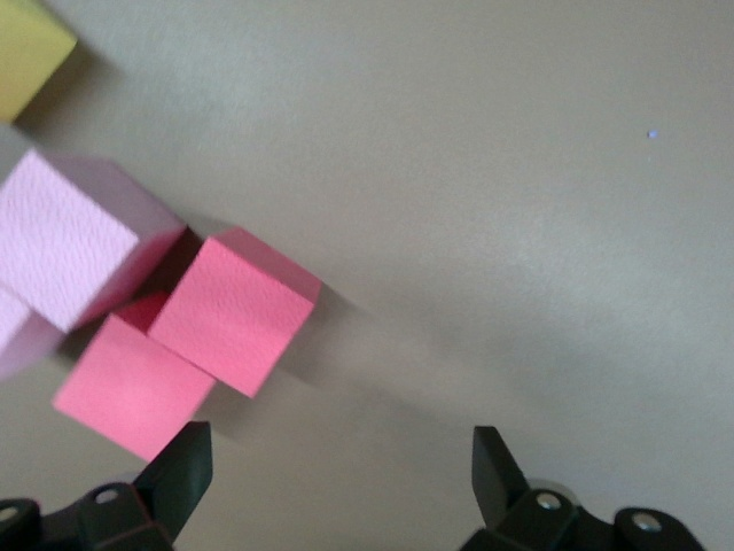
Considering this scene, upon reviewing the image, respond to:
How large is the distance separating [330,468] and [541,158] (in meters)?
0.242

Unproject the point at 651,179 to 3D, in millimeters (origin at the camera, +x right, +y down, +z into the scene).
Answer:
(174, -62, 272)

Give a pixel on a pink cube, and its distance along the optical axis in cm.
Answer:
(70, 237), 20.3 cm

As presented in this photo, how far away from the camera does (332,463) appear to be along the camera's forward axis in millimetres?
300

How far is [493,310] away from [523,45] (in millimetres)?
158

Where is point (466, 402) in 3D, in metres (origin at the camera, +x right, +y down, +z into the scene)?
(0.064, 0.081, 0.296)

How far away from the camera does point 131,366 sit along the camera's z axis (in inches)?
8.67

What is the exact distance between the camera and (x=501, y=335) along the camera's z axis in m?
0.288

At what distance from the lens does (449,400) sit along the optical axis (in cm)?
29.5

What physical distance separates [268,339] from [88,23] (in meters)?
0.202

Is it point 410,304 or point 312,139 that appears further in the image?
point 410,304

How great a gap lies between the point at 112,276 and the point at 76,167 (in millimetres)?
58

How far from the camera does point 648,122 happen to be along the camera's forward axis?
0.266 m

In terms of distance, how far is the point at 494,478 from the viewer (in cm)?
12.3

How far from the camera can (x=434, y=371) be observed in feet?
0.953

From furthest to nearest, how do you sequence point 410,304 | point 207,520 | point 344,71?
point 207,520 > point 410,304 > point 344,71

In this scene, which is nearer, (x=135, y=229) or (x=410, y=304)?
(x=135, y=229)

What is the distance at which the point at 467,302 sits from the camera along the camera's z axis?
0.283 meters
